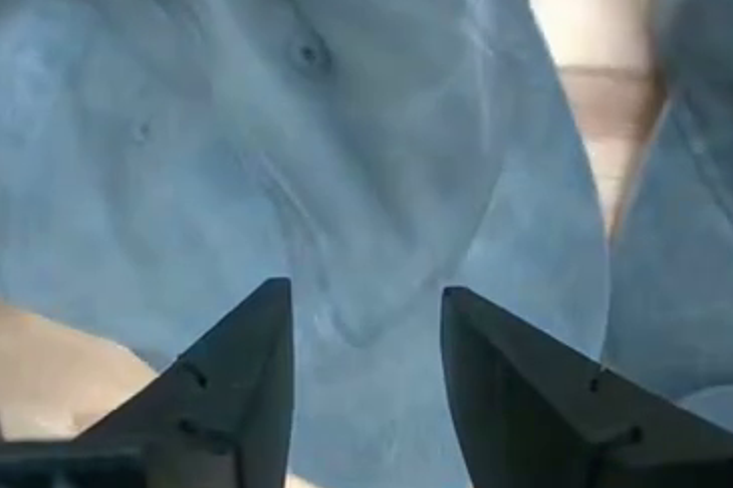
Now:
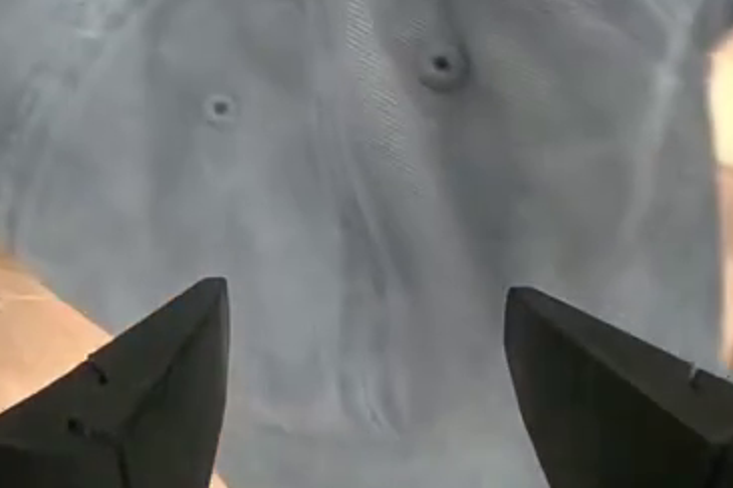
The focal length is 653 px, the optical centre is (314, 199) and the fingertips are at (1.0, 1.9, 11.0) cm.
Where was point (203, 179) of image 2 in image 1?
[147, 192]
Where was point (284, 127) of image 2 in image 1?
[200, 131]
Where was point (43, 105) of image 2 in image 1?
out of view
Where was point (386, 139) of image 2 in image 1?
[280, 122]
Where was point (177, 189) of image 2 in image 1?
[128, 206]
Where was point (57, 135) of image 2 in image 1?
[17, 189]
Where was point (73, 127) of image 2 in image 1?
[29, 179]
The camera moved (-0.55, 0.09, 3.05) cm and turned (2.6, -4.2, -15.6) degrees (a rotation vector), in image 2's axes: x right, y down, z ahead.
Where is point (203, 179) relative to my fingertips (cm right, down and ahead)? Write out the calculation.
Match in image 1: (147, 192)
Lens distortion: small
Without the rotation = (147, 192) rotated by (-2.6, 4.2, 15.6) degrees = (201, 184)
Parallax in y = 184 - 179 = 5 px, too small to triangulate
Depth ≈ 16.6 cm
Right of the camera = (x - centre x) * depth / focal length = (203 - 314) * 16.6 / 653 = -2.8 cm
Down from the camera = (y - centre y) * depth / focal length = (179 - 199) * 16.6 / 653 = -0.5 cm
From the fingertips = (right, down, depth) - fingertips = (-2.8, -0.5, 16.6) - (1.0, 1.9, 11.0) = (-3.8, -2.4, 5.6) cm
If I closed now, would that point be between the fingertips? no
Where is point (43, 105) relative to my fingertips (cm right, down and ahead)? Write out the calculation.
Match in image 1: out of view, so can't triangulate
Depth ≈ 15.7 cm
Right of the camera = (x - centre x) * depth / focal length = (43 - 314) * 15.7 / 653 = -6.5 cm
Down from the camera = (y - centre y) * depth / focal length = (105 - 199) * 15.7 / 653 = -2.3 cm
From the fingertips = (right, down, depth) - fingertips = (-6.5, -2.3, 15.7) - (1.0, 1.9, 11.0) = (-7.5, -4.2, 4.7) cm
If I closed now, would that point be between the fingertips? no
